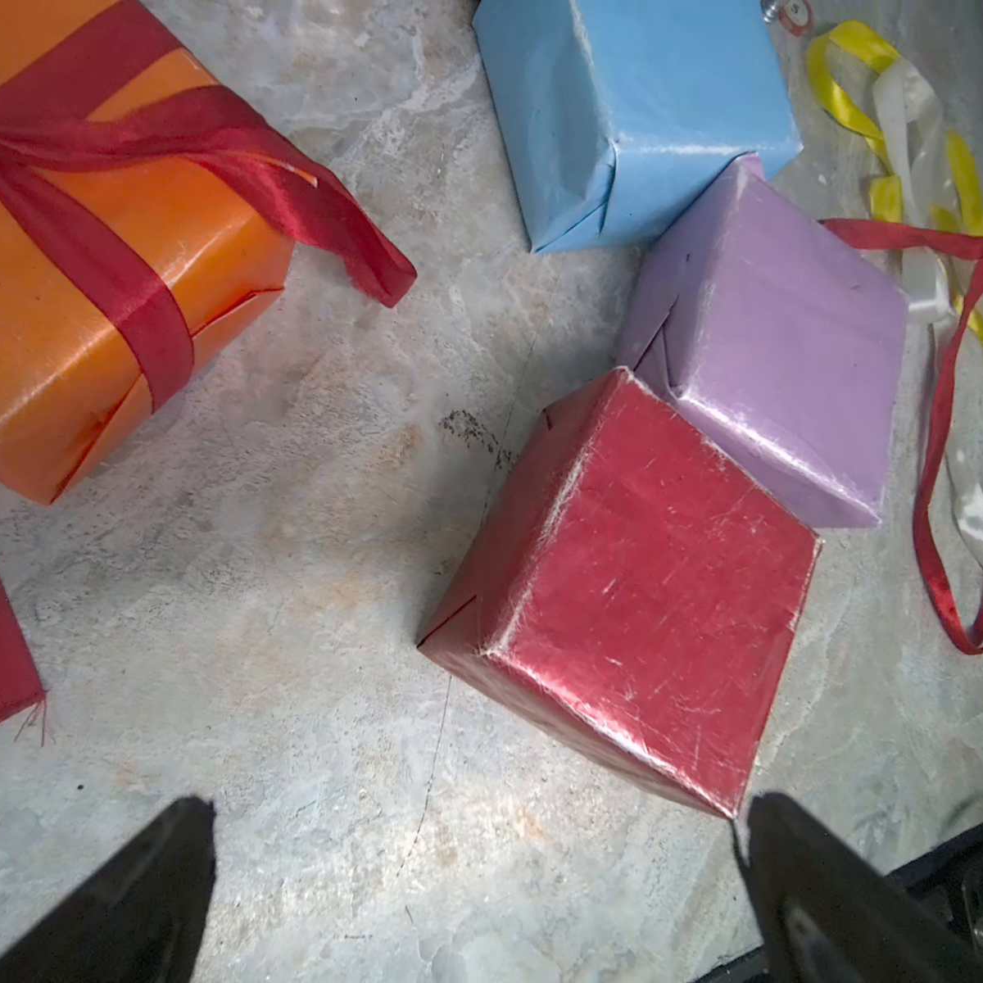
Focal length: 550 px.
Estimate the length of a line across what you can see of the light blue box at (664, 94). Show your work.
Actual size ≈ 14.9 cm
Opposite edges: (503, 136), (779, 65)
Size in the image = sqrt((779 - 503)^2 + (136 - 65)^2) = 285 px
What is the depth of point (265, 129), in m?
0.193
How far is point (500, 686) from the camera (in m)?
0.219
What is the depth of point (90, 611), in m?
0.218
